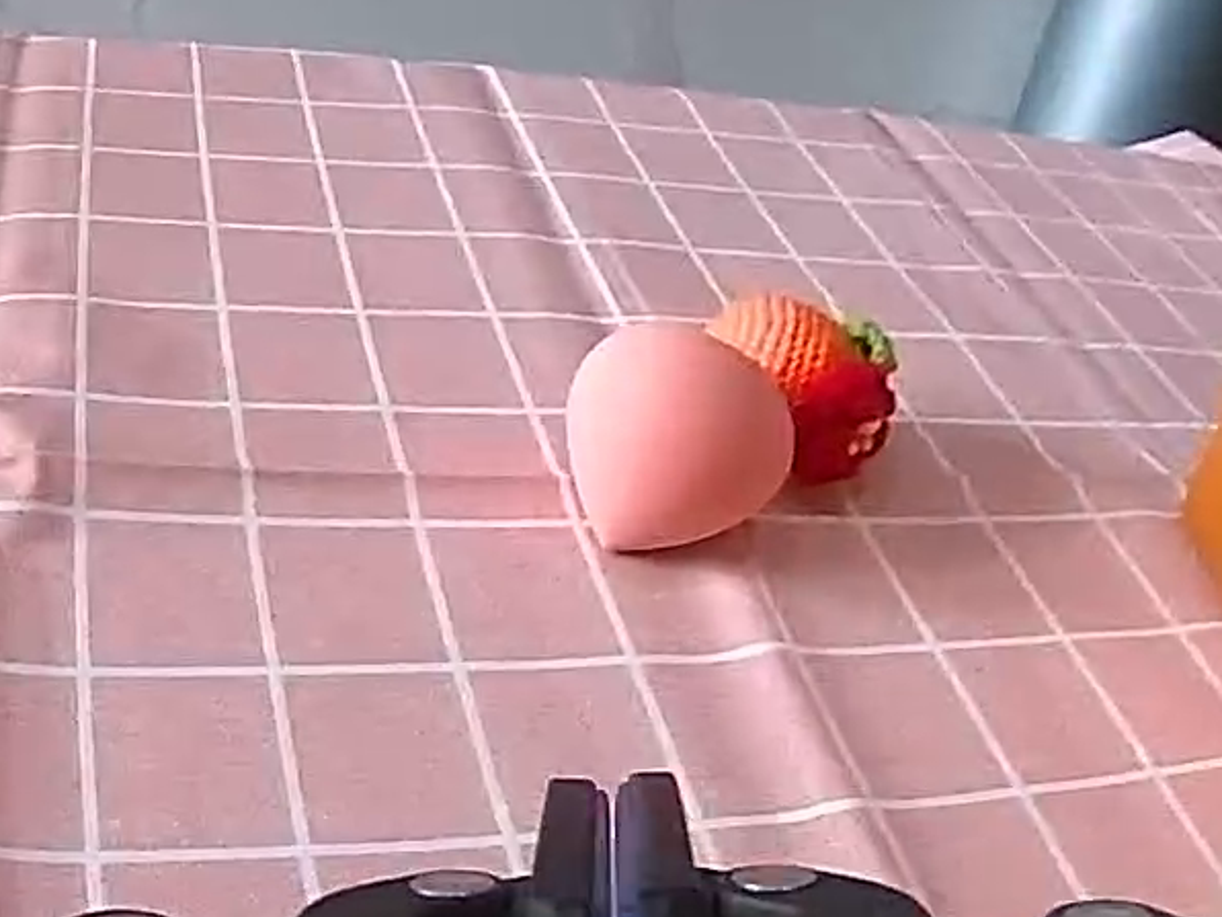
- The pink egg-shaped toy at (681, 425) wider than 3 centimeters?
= yes
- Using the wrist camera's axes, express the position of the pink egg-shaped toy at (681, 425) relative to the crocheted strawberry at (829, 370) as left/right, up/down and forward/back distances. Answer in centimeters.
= 3.9 to the left; 1.5 down; 4.2 back
